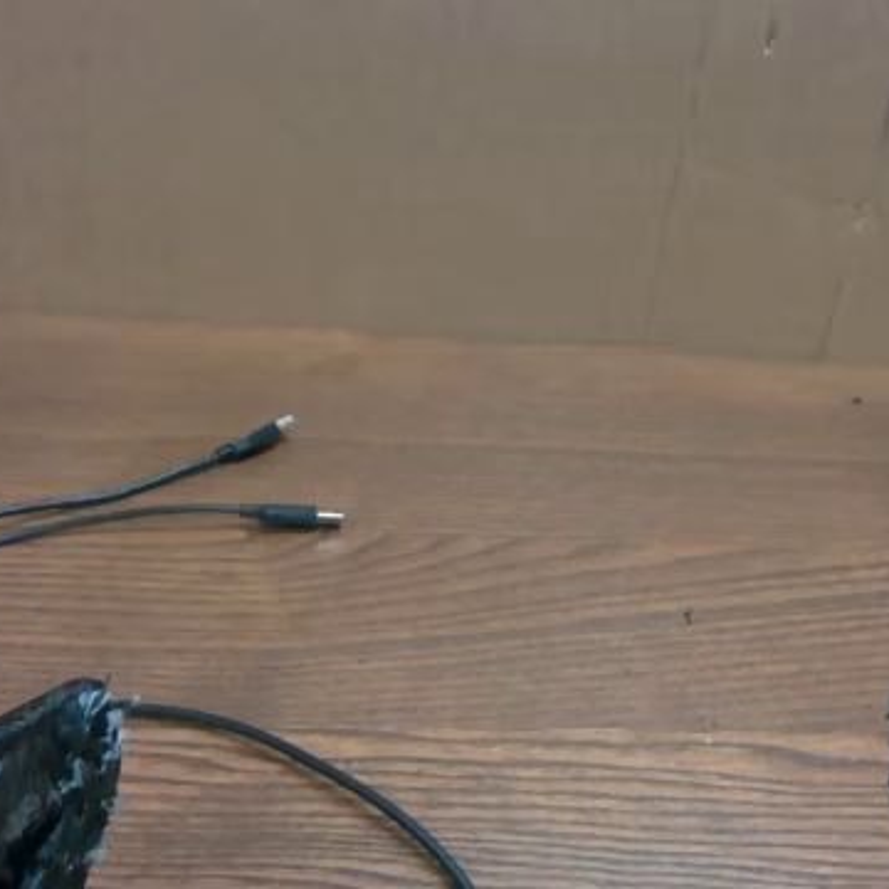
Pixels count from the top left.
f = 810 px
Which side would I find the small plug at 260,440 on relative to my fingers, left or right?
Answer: left
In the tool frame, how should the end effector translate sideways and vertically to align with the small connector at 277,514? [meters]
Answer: left by 0.119 m, down by 0.134 m
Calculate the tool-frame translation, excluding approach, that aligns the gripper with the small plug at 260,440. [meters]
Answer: left by 0.146 m, down by 0.124 m
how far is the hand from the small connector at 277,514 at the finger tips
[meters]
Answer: about 0.326 m
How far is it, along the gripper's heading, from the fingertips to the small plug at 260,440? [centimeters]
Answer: about 33.7 cm
